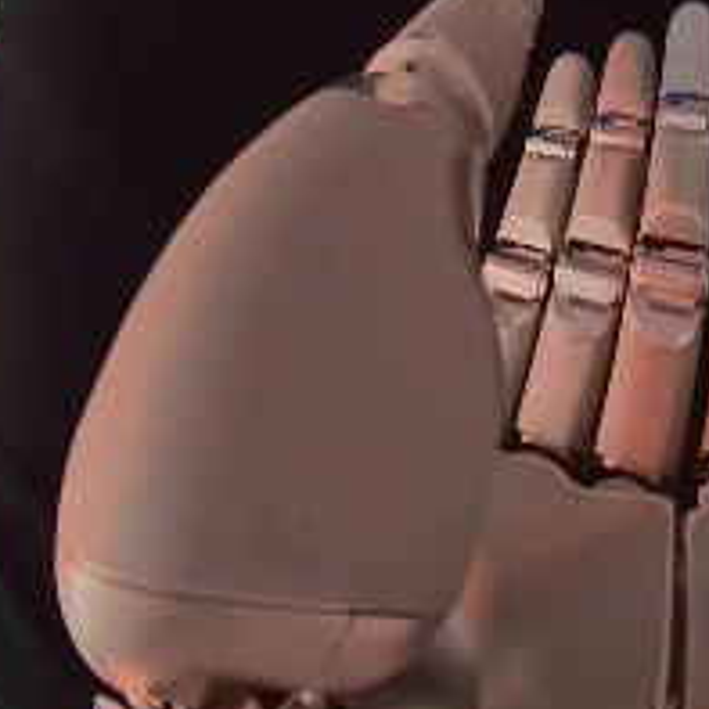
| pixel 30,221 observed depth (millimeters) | 911 |
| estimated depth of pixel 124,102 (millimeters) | 810 |
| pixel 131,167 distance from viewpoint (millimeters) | 808 |
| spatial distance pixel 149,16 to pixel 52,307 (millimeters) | 491 |
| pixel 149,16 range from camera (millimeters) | 786 |
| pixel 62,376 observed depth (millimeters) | 892 |
